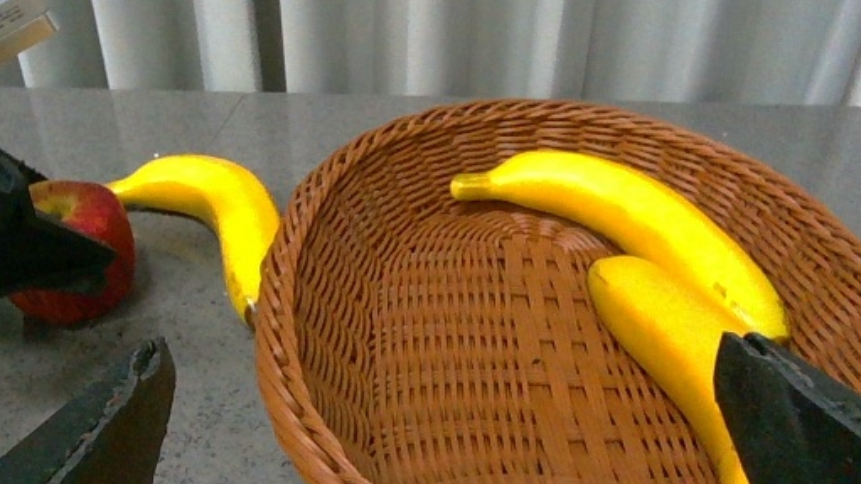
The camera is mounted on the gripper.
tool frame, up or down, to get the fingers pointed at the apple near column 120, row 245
It's down in the gripper's frame.
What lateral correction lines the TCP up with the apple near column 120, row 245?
Roughly 5.5 inches left.
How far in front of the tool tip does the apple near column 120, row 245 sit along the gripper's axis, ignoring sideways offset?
The apple near column 120, row 245: 8.4 inches.
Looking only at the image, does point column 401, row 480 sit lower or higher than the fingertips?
Point column 401, row 480 is lower in the image.
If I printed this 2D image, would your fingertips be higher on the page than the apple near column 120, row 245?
No.
